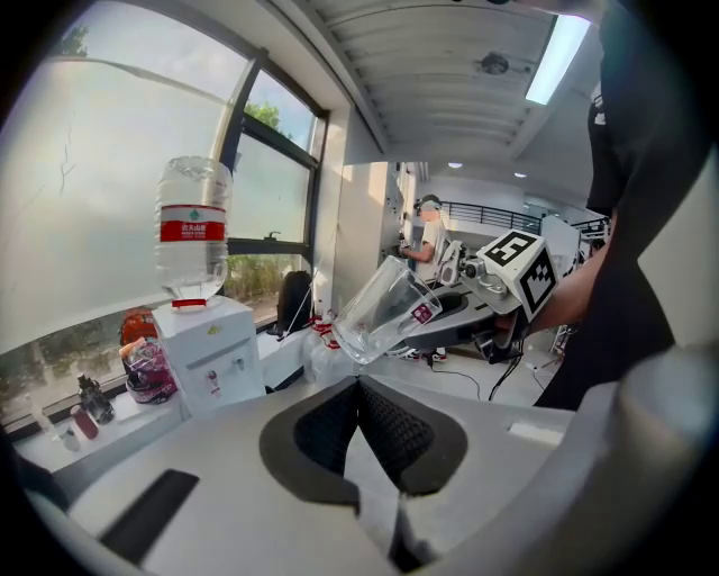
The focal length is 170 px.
I need the width of the cup. No need to be exact. Tell me briefly.
My estimate is 67 mm.
How much distance separates the camera from the cup? No need to be exact. Tell me briefly.
Depth: 159 mm.
